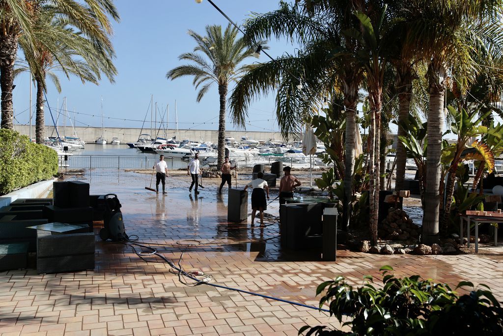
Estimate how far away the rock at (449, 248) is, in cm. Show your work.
Endpoints: (442, 248), (456, 248)
True span: about 28.5 cm
Apparent span = 456 - 442 = 14 px
Focal length: about 450 px
Distance = focal length * true span / apparent span = 450 * 28.5 / 14 = 916.1 cm
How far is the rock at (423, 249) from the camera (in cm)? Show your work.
Endpoints: (414, 249), (431, 249)
True span: about 34.7 cm
Apparent span = 431 - 414 = 17 px
Distance = focal length * true span / apparent span = 450 * 34.7 / 17 = 918.5 cm
